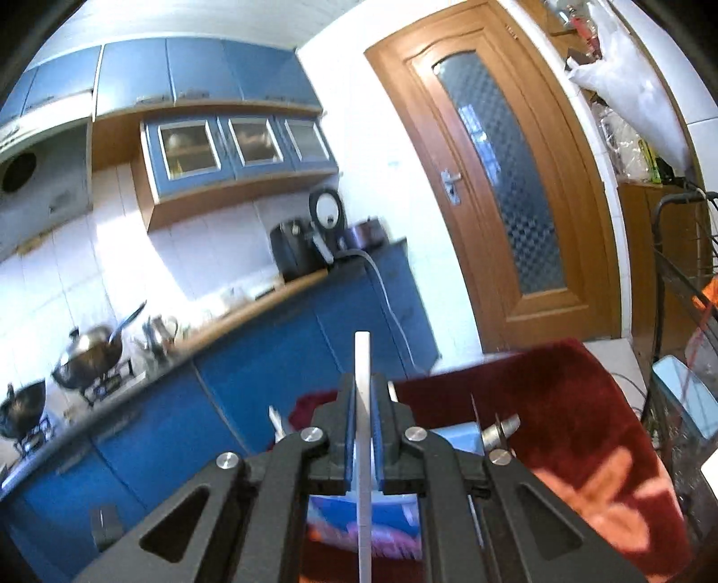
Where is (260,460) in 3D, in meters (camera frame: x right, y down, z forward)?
(-0.031, 0.046, 0.073)

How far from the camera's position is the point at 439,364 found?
165.6 cm

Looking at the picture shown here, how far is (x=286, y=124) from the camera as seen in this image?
122.5 centimetres

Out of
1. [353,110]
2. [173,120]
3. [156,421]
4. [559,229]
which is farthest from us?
[353,110]

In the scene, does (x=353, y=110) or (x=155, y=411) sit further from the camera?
(x=353, y=110)

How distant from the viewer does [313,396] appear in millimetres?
586

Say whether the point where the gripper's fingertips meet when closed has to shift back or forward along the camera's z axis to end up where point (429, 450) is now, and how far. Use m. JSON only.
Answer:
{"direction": "back", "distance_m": 0.057}

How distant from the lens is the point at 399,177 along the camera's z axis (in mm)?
1363

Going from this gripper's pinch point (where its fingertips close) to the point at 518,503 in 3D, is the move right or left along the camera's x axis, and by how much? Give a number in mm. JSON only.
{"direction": "right", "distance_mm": 40}

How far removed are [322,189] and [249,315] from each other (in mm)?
1012

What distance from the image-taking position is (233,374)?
28.30 inches

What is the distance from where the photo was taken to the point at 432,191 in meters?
1.28

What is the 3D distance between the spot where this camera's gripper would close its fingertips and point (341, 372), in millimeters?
940

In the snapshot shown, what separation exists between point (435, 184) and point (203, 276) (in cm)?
122.0

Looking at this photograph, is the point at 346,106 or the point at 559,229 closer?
the point at 559,229

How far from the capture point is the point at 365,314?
1195 millimetres

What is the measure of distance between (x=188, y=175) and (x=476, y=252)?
4.473ft

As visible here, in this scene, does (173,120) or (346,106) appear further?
(346,106)

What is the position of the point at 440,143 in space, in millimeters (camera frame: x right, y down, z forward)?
(400, -826, 1132)

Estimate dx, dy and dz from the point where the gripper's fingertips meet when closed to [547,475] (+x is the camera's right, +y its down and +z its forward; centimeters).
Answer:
(19.6, 13.6, 7.0)

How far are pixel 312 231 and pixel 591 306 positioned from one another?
4.725 ft

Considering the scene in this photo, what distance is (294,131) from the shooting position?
126.5 cm

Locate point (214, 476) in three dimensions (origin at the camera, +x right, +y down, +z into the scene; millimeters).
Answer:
(-40, 46, 59)

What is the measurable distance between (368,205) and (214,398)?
1.32 m

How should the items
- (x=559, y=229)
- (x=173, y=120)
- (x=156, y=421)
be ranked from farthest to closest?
1. (x=559, y=229)
2. (x=173, y=120)
3. (x=156, y=421)

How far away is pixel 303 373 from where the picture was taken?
0.91 m

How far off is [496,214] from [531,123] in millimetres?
506
